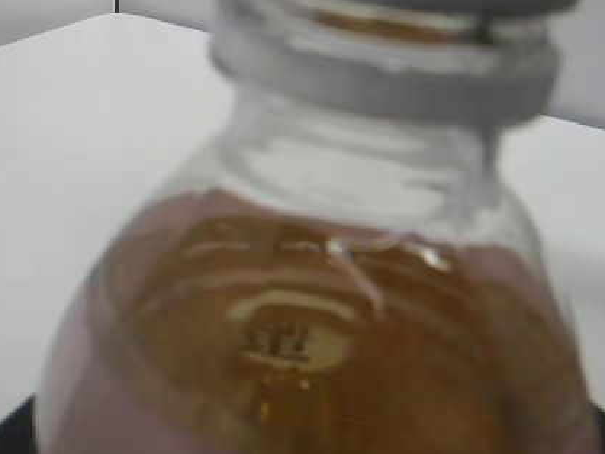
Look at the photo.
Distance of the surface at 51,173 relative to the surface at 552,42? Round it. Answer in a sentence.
Going straight from the surface at 552,42 to the surface at 51,173 covers 35 cm.
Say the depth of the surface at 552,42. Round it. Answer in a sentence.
From where the picture was taken, the surface at 552,42 is about 51 cm away.
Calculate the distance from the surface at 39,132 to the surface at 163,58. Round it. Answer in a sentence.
The surface at 163,58 lies at a distance from the surface at 39,132 of about 16 cm.
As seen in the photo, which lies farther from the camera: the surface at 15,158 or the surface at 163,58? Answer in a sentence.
Comparing the surface at 163,58 and the surface at 15,158, the more distant object is the surface at 163,58.
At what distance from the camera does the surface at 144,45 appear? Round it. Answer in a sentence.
Looking through the camera, the surface at 144,45 is about 54 cm away.
